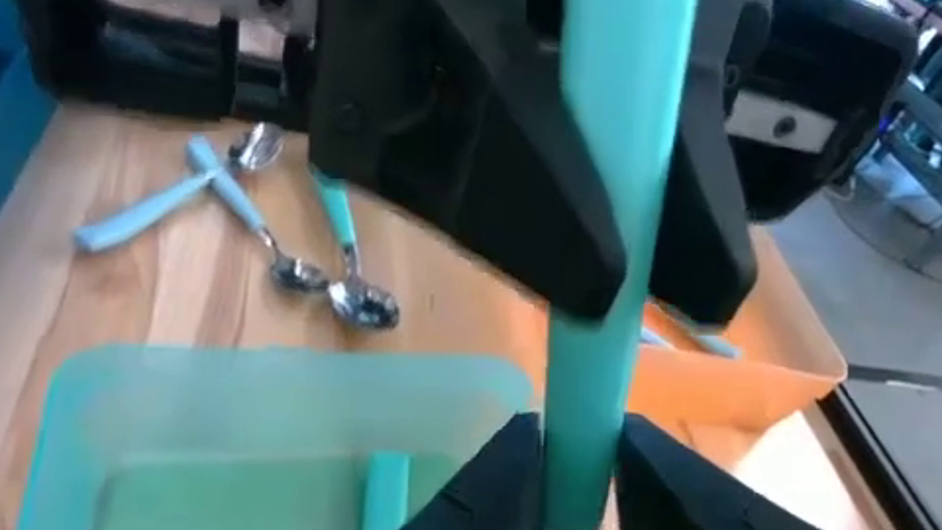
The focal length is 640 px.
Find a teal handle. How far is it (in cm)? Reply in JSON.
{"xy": [104, 234], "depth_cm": 34.0}
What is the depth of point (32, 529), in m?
0.194
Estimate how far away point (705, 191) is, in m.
0.092
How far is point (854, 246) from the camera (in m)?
2.828
